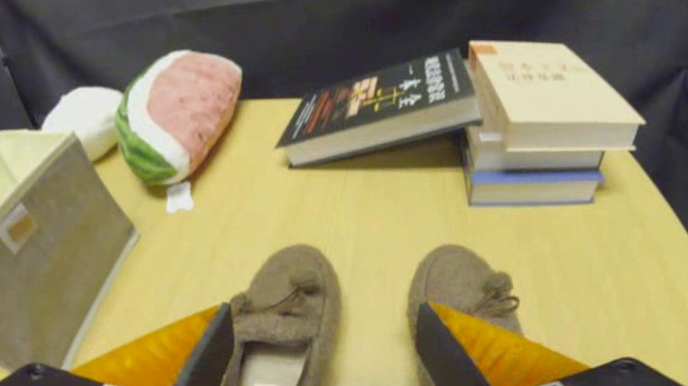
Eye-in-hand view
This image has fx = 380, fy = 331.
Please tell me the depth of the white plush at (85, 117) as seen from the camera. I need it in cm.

Looks like 51.0 centimetres.

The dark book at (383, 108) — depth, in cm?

It's roughly 43.9 centimetres from the lens.

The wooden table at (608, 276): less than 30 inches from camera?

Yes

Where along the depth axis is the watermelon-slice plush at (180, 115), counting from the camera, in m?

Estimated at 0.465 metres.

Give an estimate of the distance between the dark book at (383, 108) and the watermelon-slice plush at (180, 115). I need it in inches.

Approximately 10.5 inches.

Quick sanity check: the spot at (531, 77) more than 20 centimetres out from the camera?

Yes

